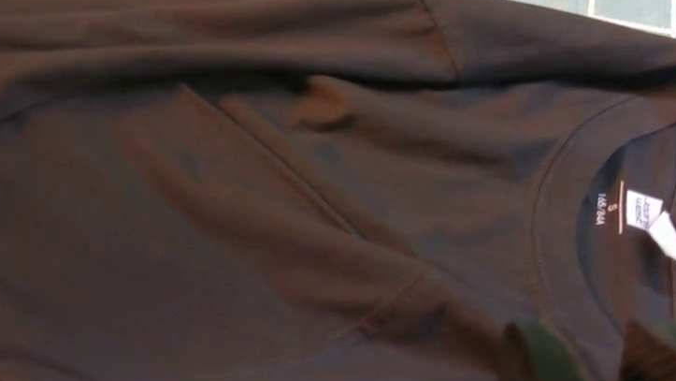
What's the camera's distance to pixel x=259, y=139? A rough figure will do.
Roughly 471 mm.
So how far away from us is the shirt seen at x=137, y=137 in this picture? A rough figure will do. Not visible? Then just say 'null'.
Roughly 466 mm.
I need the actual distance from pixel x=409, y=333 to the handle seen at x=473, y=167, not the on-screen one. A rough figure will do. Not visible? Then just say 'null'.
null
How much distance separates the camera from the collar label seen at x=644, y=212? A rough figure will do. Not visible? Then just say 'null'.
Roughly 455 mm.
